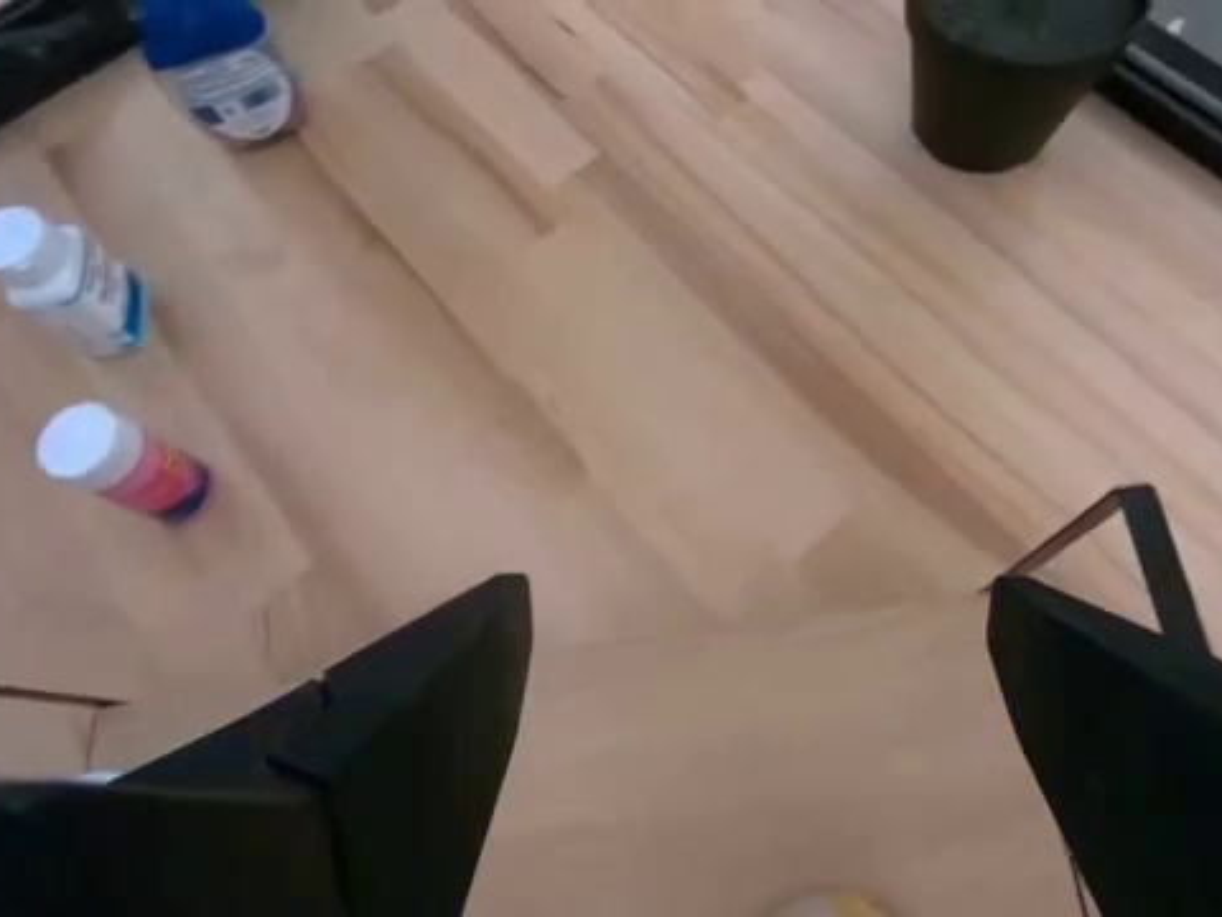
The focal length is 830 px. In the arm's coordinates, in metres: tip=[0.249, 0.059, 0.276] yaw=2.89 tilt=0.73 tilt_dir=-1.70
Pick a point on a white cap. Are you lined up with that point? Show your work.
White cap: pixel (90, 444)
Where the gripper would land if lowered straight down: (779, 726)
Error right in the picture ≈ -0.311 m
Error up in the picture ≈ 0.119 m
Picture right, in the arm's axes = (cos(yaw), sin(yaw)) = (cos(2.89), sin(2.89)) = (-0.969, 0.249)
Picture up, in the arm's axes = (-sin(yaw), cos(yaw)) = (-0.249, -0.969)
Move = error right × picture right + error up × picture up = -0.311 × (-0.969, 0.249) + 0.119 × (-0.249, -0.969) = (0.272, -0.193) m
New position = tip + move = (0.249, 0.059) + (0.272, -0.193) = (0.521, -0.134) m
Length of the move = √(0.272² + (-0.193)²) = 0.334 m
Lined up (within 0.02 m)? 0.334 ≥ 0.02, so no
